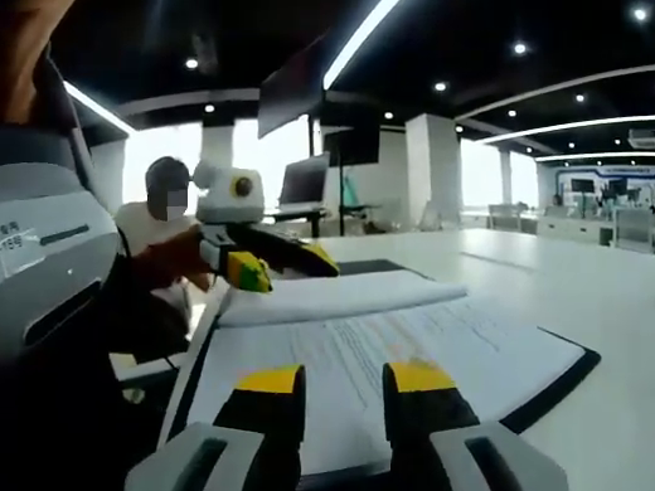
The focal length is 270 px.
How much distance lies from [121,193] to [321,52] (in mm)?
4955

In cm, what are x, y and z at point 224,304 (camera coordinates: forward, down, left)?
(34.1, 8.0, 14.1)

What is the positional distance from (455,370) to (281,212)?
103.5 centimetres

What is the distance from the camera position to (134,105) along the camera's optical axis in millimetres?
3120

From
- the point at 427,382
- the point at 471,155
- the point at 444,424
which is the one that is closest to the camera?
the point at 444,424

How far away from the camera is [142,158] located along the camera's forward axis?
4006 millimetres

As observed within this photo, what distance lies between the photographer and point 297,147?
4647mm

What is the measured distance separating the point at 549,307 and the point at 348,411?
0.283 meters

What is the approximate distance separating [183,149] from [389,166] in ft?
13.196

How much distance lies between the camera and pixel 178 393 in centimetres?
15.0

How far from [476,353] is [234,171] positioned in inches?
12.11

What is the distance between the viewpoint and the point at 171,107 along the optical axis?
3736 mm

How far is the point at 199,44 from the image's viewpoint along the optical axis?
2.270 meters

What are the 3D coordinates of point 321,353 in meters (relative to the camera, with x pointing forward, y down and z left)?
(0.215, 0.092, 0.006)

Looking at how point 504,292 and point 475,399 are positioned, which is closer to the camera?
point 475,399

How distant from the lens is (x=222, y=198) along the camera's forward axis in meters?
0.281

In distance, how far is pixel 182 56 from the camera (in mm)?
2406

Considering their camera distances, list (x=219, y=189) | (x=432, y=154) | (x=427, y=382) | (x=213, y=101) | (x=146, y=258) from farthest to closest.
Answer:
(x=432, y=154), (x=213, y=101), (x=146, y=258), (x=219, y=189), (x=427, y=382)

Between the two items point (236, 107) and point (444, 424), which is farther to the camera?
point (236, 107)

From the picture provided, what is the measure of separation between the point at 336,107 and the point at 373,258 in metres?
4.578

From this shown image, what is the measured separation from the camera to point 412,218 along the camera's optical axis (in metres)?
4.950

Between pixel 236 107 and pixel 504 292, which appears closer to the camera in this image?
pixel 504 292

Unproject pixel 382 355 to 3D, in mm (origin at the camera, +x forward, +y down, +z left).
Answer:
(205, 92, -44)
